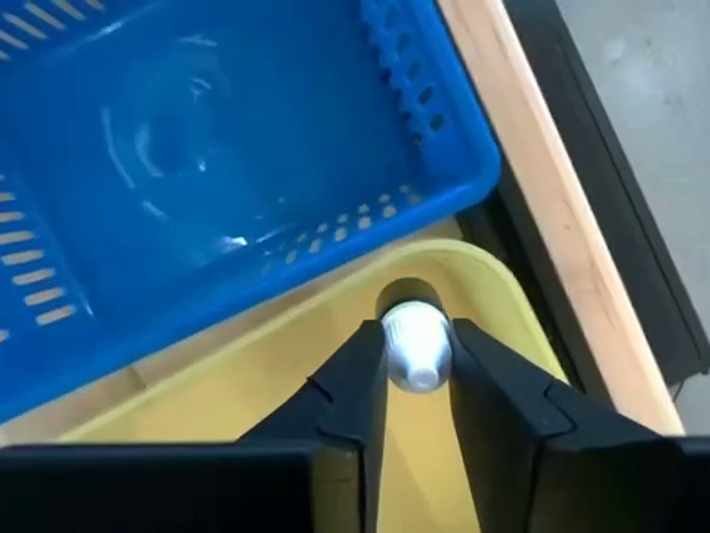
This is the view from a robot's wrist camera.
Input: How far would I have to move to get from point x=110, y=422 to the small white-capped bottle at x=414, y=348 in a straight line?
A) 0.490 m
B) 0.256 m
C) 0.070 m
D) 0.134 m
Output: D) 0.134 m
Input: How far would I have to move to get from point x=113, y=350 to point x=694, y=119 in a straight line?
A) 1.099 m
B) 0.720 m
Output: A) 1.099 m
Input: How far would I have to move to get from point x=198, y=46 to point x=669, y=96 in a straight line?
A) 1.966 m
B) 1.017 m
C) 3.800 m
D) 0.526 m
Output: B) 1.017 m
Input: How far would I have to move to get from point x=250, y=185 to point x=86, y=151 in a straight line?
A) 0.038 m
B) 0.057 m
Output: B) 0.057 m
Input: what is distance of the small white-capped bottle at x=414, y=348 to the camera
A) 0.046 m
B) 0.464 m
C) 0.100 m
D) 0.215 m
Output: C) 0.100 m
Input: I'm trying to figure out how much farther back point x=86, y=151 is than point x=113, y=350. Any idea?
A) 0.050 m
B) 0.025 m
C) 0.012 m
Output: A) 0.050 m
Input: What is the distance between the camera and point x=198, y=46?
A) 0.235 m
B) 0.106 m
C) 0.350 m
D) 0.158 m
Output: D) 0.158 m
